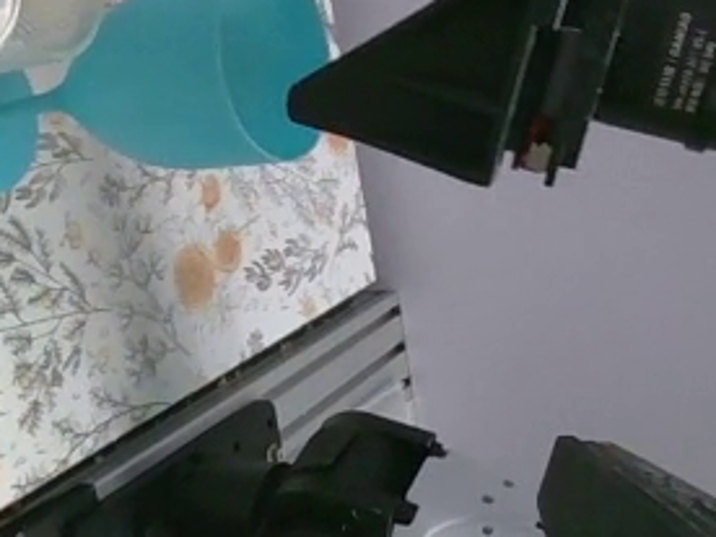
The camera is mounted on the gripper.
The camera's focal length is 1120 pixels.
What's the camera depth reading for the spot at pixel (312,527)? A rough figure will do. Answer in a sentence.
The depth is 54 cm.
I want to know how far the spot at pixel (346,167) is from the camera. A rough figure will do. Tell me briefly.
Around 84 cm.
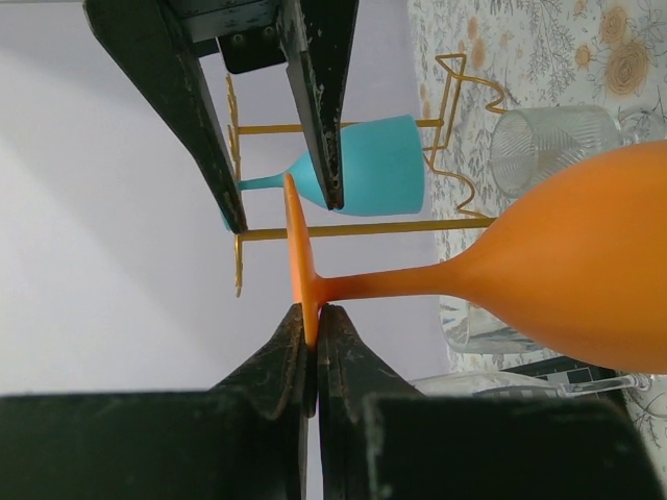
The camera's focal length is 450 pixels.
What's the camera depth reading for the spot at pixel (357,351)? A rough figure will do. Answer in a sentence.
The depth is 10 cm.
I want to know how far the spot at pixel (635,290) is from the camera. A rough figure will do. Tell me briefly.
Around 12 cm.
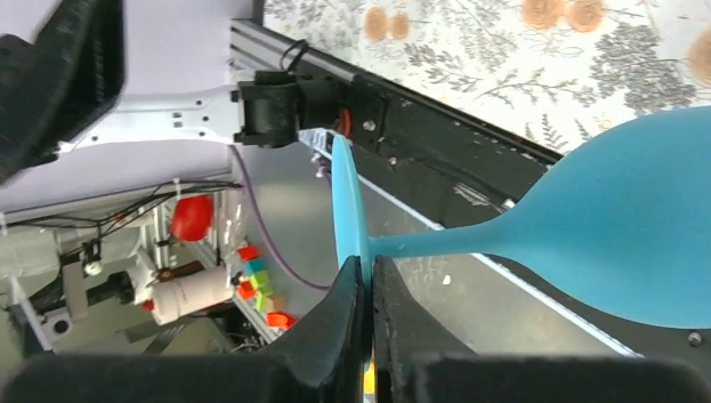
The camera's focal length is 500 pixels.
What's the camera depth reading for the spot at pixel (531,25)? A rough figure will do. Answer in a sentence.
The depth is 43 cm.
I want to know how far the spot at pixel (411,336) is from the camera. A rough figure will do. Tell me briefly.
Around 8 cm.
